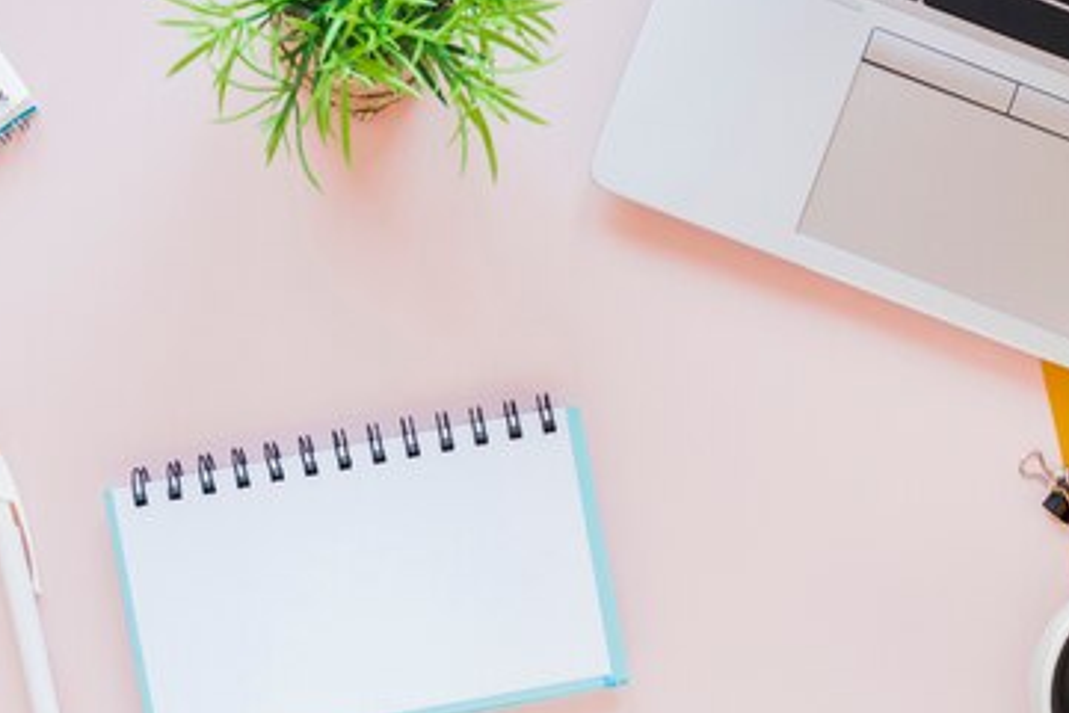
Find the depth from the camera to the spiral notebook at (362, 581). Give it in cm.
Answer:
82.6 centimeters
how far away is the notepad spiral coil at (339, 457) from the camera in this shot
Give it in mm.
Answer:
824 millimeters
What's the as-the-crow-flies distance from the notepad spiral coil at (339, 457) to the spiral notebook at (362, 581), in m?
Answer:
0.045 meters
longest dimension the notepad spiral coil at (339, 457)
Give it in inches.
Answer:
6.1 inches
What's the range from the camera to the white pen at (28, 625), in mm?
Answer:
827 millimeters
